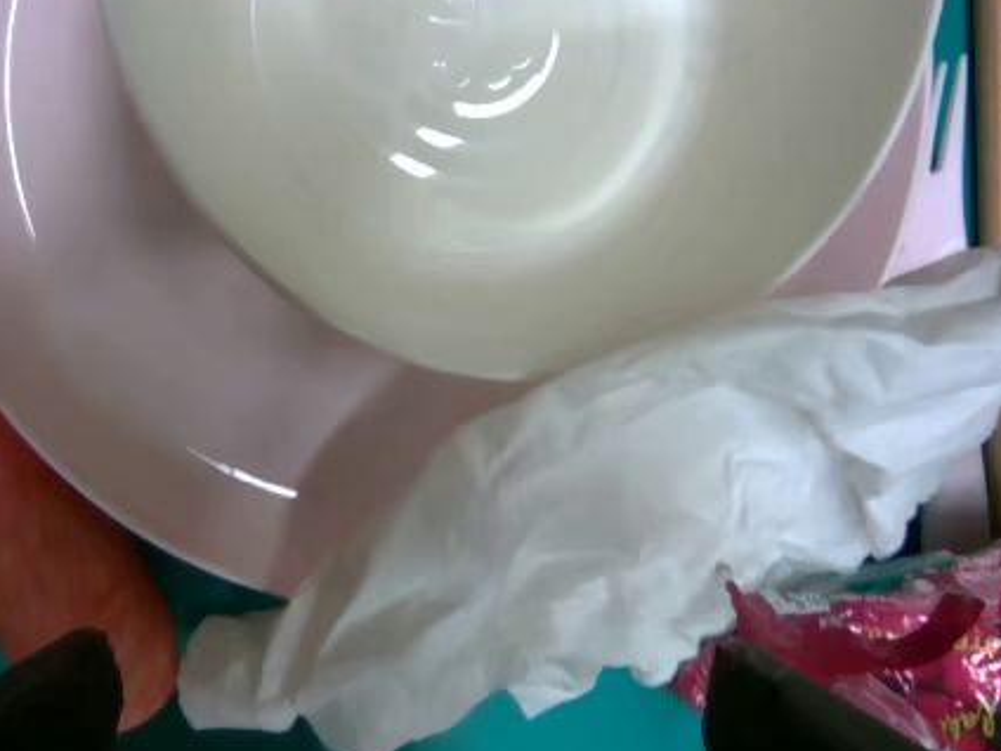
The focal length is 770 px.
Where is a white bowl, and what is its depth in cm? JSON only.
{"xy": [525, 161], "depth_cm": 15.3}
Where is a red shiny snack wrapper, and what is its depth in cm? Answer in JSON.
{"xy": [997, 645], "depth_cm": 17.8}
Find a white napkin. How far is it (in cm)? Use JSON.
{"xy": [735, 454], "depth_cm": 11.1}
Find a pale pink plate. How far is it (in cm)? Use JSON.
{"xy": [237, 428], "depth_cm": 15.5}
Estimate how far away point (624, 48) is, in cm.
15.1
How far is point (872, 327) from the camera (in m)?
0.097
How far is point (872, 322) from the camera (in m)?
0.097
